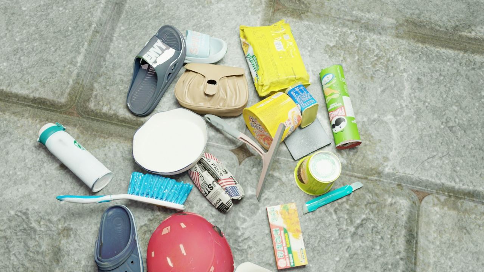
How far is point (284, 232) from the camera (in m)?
0.88
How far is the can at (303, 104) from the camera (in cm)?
95.0
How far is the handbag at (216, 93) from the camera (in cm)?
97.0
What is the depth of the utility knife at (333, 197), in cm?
93.1
